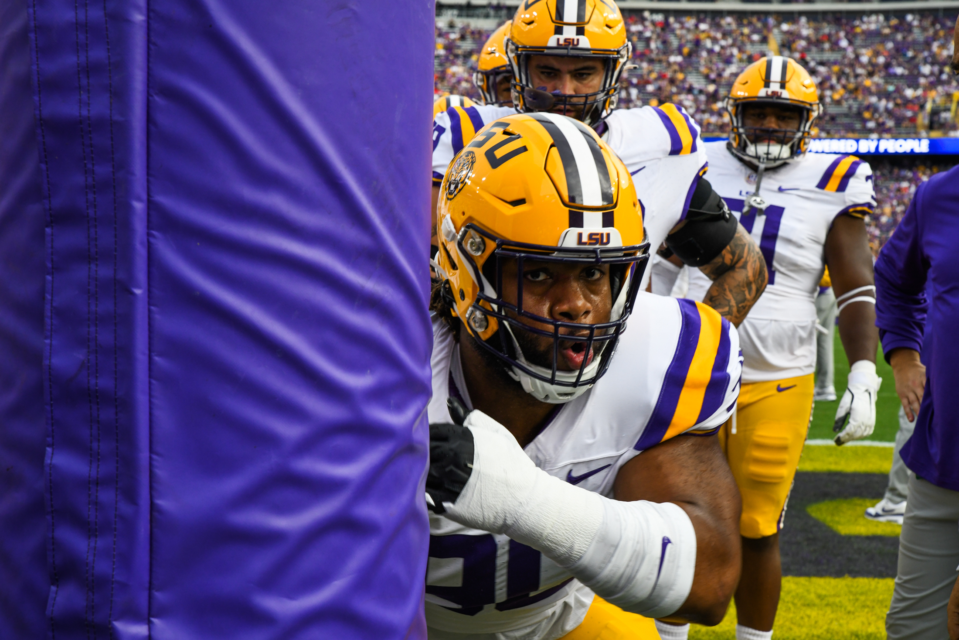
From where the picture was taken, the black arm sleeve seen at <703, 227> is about two hundred fifty-nine centimetres away.
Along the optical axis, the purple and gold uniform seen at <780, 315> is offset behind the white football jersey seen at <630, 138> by forty-six centimetres.
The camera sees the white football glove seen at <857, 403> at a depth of two hundred ninety-eight centimetres.
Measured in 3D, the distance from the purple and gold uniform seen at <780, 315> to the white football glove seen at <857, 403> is twenty-seven centimetres.
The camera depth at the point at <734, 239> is two hundred fifty-nine centimetres.
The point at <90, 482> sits one hundred forty-one centimetres from the camera.
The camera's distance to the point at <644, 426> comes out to one hundred eighty-nine centimetres.
